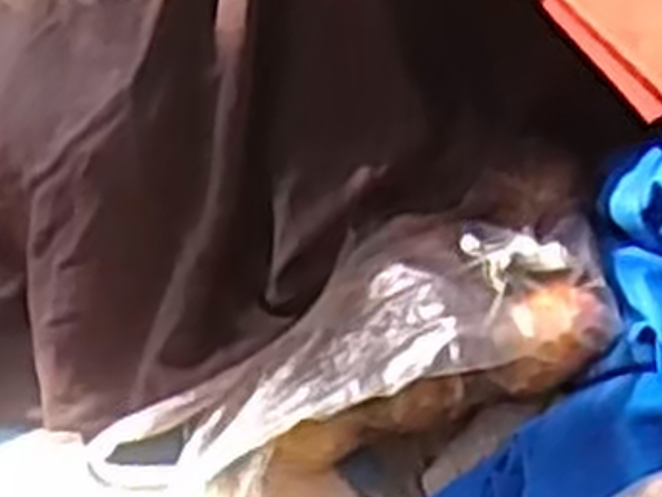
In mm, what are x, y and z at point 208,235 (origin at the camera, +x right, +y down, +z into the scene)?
(-57, -6, 670)

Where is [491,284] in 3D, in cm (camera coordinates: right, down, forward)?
(7.4, 1.7, 67.9)

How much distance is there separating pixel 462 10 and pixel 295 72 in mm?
102

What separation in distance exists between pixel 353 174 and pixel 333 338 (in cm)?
7.7

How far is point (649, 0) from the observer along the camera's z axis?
700 mm

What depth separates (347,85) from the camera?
0.674 metres

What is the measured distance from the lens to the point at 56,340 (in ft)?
2.250

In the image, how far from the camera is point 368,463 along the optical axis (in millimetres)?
707

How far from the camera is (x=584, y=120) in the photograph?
0.740m

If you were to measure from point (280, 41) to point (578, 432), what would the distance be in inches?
9.01

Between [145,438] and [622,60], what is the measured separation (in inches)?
11.18

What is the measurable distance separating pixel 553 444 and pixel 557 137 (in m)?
0.159

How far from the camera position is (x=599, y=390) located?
69.4cm

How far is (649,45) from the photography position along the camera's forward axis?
2.235 feet

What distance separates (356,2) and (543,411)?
219 mm

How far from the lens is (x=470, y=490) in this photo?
678 millimetres

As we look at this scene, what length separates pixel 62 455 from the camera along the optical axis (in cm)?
71.1

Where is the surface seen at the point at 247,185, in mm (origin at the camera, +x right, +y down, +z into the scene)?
(-39, -29, 669)
